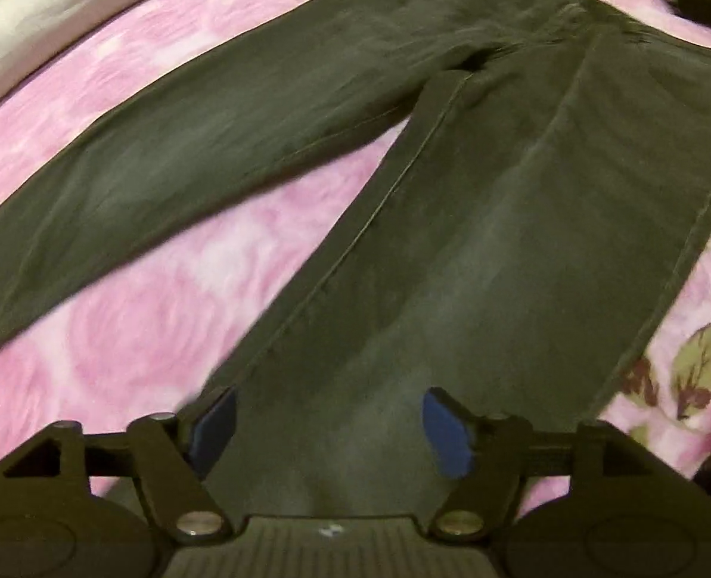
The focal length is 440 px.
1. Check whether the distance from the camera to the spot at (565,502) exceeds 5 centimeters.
yep
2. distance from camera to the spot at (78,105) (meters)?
0.417 meters
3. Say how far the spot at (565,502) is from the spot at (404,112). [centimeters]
33.3 centimeters
